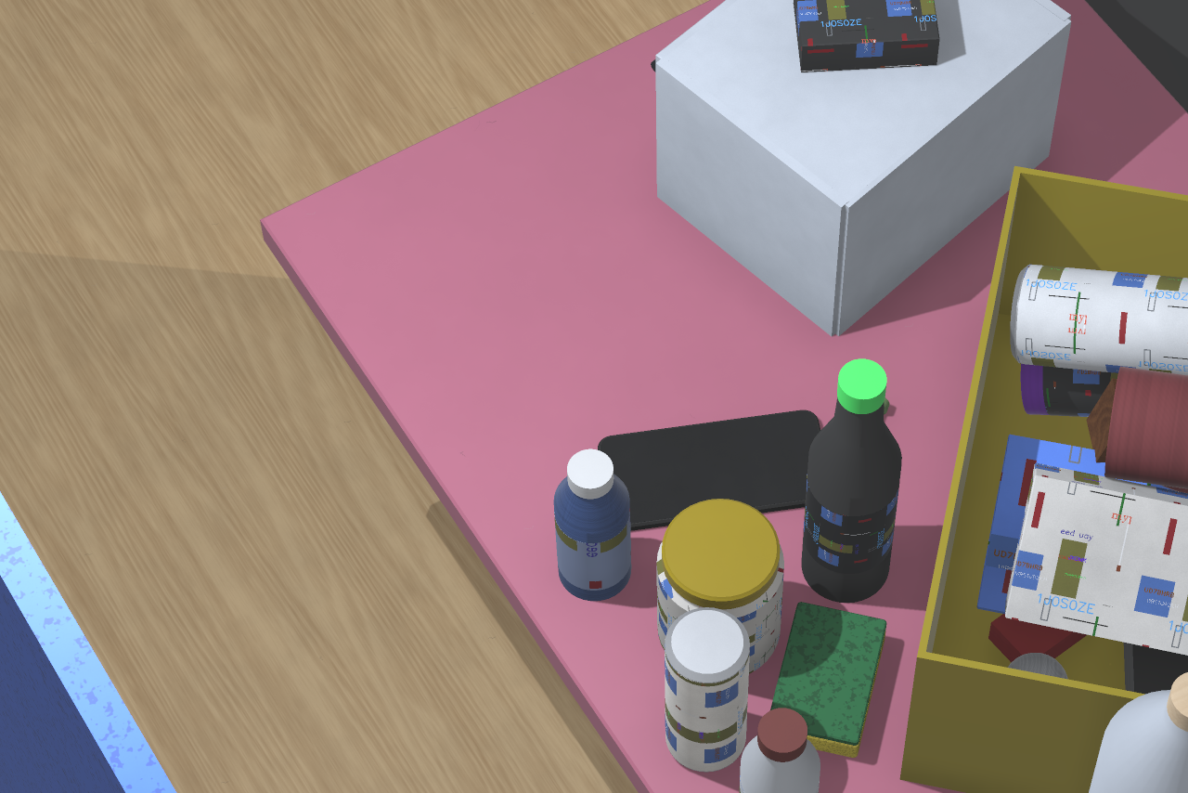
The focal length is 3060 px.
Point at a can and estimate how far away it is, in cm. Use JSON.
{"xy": [706, 688], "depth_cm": 190.0}
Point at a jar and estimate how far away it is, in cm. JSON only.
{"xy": [723, 571], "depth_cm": 195.9}
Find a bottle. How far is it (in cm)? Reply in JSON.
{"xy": [592, 527], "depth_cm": 199.6}
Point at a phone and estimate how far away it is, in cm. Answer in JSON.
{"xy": [714, 464], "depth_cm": 212.2}
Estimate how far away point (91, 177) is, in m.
3.233
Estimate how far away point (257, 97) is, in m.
3.286
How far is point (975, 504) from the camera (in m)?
2.106
